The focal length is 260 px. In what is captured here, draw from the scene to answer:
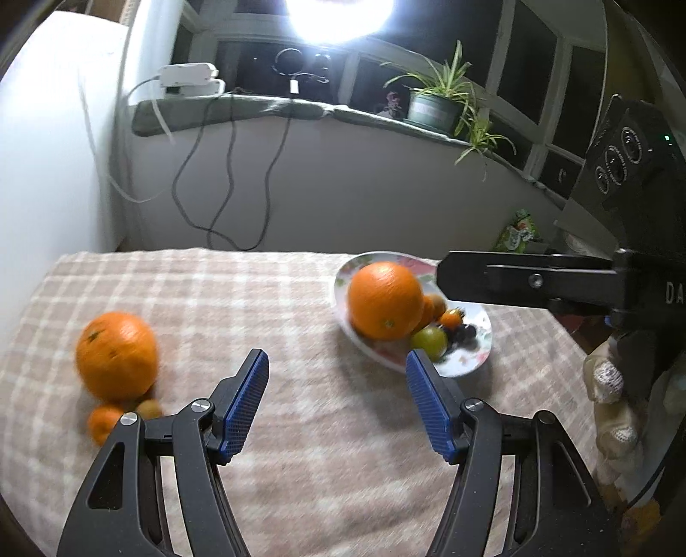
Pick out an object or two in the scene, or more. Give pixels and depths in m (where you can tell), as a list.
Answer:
- potted plant (435, 107): 0.531 m
- brownish fruit (150, 407): 0.128 m
- plate (467, 364): 0.203 m
- small mandarin (103, 422)

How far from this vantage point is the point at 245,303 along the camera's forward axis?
0.25m

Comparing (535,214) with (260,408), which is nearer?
(260,408)

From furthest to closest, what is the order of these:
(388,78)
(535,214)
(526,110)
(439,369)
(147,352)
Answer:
(526,110) → (388,78) → (535,214) → (439,369) → (147,352)

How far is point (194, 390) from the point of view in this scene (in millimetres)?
165

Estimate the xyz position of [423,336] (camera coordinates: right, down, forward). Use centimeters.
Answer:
(7.5, 4.4, 22.0)

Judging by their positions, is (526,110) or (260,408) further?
(526,110)

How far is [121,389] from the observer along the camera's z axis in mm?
119

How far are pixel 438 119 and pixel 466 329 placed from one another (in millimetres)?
586

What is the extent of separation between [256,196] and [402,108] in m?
0.99

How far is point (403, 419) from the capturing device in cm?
18.5

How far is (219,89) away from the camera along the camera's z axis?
0.40 metres

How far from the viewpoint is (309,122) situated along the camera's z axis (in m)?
0.46

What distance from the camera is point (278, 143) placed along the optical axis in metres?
0.46

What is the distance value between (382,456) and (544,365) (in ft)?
0.85

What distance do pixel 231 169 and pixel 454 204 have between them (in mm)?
593

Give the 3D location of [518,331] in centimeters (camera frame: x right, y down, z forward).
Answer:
(25.2, 6.5, 30.3)

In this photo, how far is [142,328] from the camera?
15.0 centimetres
